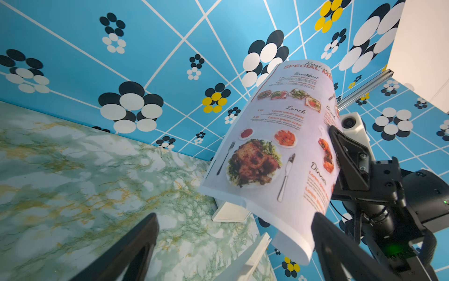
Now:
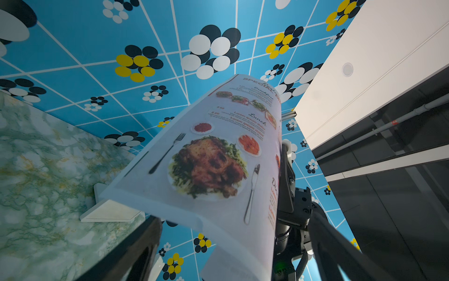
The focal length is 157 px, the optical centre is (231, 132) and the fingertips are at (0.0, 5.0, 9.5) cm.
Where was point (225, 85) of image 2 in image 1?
[265, 84]
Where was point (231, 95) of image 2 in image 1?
[270, 93]
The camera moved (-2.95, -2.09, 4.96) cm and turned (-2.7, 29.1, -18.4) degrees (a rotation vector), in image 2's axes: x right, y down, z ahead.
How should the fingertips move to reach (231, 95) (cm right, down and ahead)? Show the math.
Same point in image 1: (270, 93)
Lens distortion: small, but non-square pixels can throw off triangulation
Depth by eye ≈ 18.6 cm
Right of the camera ≈ -0.1 cm
Down from the camera ≈ -4.1 cm
From the fingertips = (right, down, depth) − fingertips = (-0.1, -4.1, 18.6) − (0.0, 5.0, 9.5) = (-0.1, -9.1, 9.1) cm
Would the fingertips close on that exact spot? no
